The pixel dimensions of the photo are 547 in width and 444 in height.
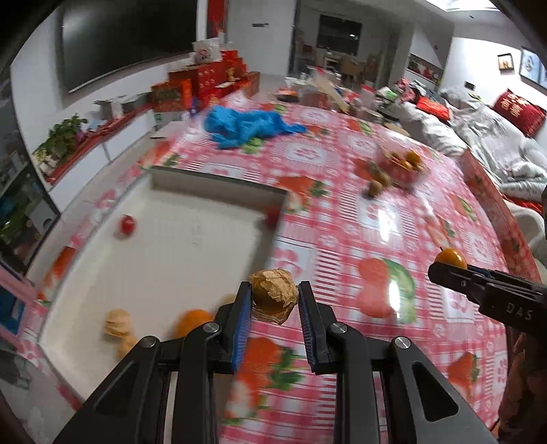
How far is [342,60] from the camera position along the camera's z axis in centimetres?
323.9

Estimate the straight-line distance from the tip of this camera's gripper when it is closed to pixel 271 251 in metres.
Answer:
0.095

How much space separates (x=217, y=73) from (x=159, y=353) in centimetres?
243.6

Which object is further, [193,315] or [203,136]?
[203,136]

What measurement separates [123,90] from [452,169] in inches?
91.19

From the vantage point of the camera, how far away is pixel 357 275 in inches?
8.59

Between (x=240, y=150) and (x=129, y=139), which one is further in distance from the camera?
(x=129, y=139)

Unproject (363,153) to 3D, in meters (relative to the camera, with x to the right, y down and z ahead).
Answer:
(0.194, -0.176, 0.409)

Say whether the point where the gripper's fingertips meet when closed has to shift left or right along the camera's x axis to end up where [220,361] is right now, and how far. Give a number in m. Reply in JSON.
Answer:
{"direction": "left", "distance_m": 0.019}

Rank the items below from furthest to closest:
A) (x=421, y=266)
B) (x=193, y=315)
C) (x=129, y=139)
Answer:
(x=129, y=139) → (x=421, y=266) → (x=193, y=315)

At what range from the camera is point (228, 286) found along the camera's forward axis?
0.197 m

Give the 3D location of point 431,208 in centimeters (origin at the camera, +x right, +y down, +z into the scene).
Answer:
(29.2, -4.8, 31.4)

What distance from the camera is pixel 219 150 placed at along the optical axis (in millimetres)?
360

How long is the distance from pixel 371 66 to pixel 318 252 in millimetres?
5322

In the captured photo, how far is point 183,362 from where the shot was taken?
5.5 cm

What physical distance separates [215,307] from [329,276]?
0.120 m

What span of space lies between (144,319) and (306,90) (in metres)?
0.939

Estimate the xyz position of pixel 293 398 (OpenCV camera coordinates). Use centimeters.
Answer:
(1.5, 13.8, 13.7)

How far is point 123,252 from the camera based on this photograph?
8.04 inches

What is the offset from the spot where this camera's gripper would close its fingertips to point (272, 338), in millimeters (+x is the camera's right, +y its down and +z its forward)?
(-2, 59, 41)

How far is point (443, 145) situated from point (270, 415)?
1761 mm

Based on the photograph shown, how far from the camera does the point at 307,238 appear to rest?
24.6cm

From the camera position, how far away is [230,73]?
1.937 metres

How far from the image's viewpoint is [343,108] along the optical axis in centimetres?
66.2

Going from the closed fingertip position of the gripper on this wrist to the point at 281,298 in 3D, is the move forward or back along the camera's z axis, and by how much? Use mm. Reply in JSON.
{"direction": "back", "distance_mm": 30}

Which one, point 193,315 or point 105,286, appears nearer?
point 193,315

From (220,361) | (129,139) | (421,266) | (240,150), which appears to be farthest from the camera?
(129,139)
